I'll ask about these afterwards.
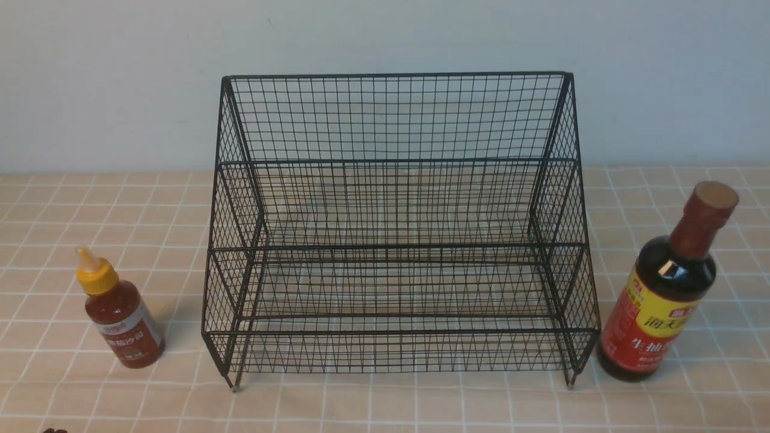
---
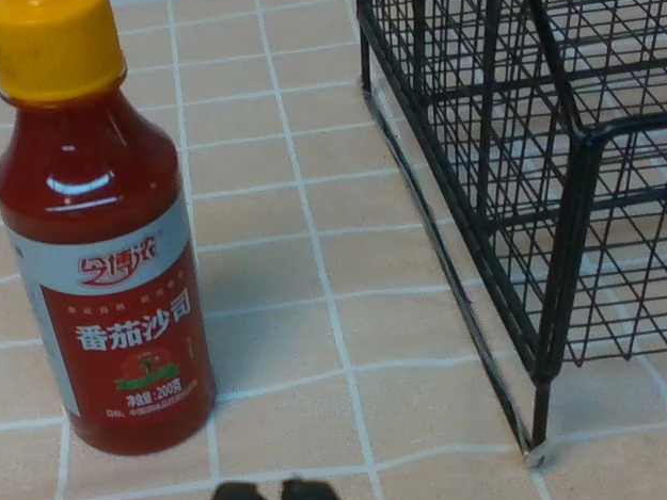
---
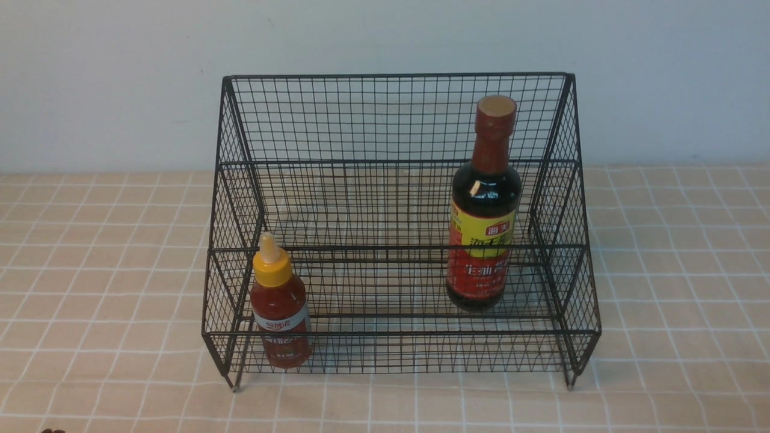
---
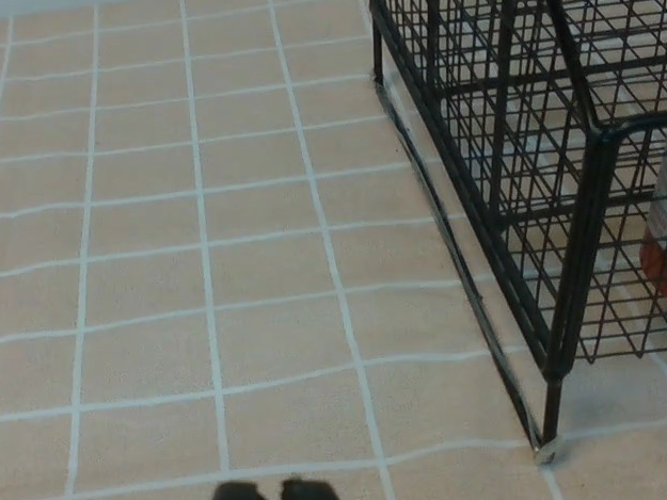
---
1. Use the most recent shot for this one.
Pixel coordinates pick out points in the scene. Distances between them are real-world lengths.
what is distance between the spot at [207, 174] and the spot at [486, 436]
roughly 7.4 inches
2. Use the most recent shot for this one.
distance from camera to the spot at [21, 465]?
roughly 12.0 inches
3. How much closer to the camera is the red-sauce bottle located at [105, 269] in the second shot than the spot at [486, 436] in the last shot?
2.3 inches
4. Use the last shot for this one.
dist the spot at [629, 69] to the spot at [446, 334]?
roughly 7.9 inches
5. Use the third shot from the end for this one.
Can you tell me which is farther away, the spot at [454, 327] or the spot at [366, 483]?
the spot at [454, 327]
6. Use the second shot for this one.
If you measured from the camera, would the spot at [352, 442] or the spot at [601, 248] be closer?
the spot at [352, 442]
